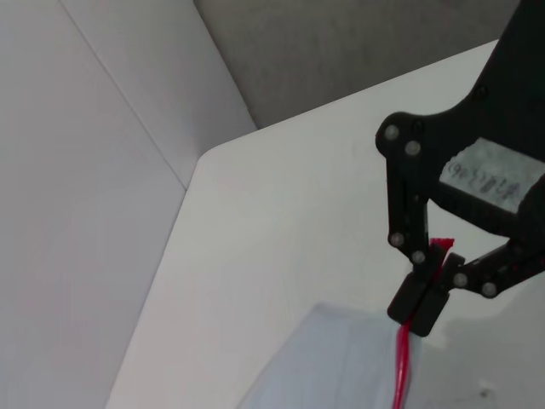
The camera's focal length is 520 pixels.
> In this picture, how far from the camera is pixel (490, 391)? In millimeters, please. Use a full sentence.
From the viewpoint of this photo, pixel (490, 391) is 262 millimeters away.
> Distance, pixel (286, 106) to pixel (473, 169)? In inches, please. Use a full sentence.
From pixel (286, 106) to pixel (473, 169) it is 27.9 inches.
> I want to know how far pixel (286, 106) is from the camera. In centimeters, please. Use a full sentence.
Pixel (286, 106) lies at roughly 79.4 centimeters from the camera.
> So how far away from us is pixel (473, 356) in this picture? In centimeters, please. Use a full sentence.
The camera is separated from pixel (473, 356) by 28.0 centimeters.
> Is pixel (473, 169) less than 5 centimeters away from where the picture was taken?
no
